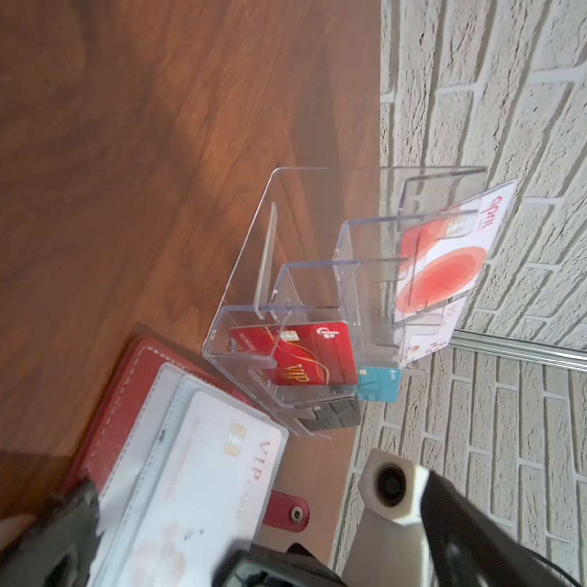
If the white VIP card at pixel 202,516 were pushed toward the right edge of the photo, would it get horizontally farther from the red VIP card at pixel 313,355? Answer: No.
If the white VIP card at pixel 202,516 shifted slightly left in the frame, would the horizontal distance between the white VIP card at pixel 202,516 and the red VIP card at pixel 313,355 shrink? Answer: No.
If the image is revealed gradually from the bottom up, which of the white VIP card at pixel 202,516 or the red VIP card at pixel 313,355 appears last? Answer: The red VIP card.
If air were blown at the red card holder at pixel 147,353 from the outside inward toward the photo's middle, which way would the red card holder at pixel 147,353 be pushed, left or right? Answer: Right.
